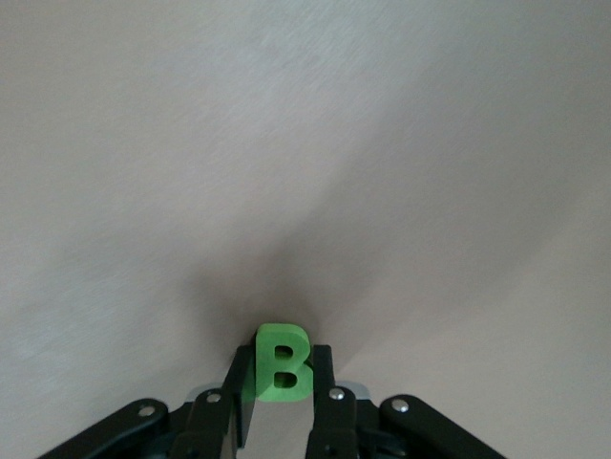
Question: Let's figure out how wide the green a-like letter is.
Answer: Approx. 20 millimeters.

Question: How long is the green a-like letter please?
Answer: Approx. 31 millimeters.

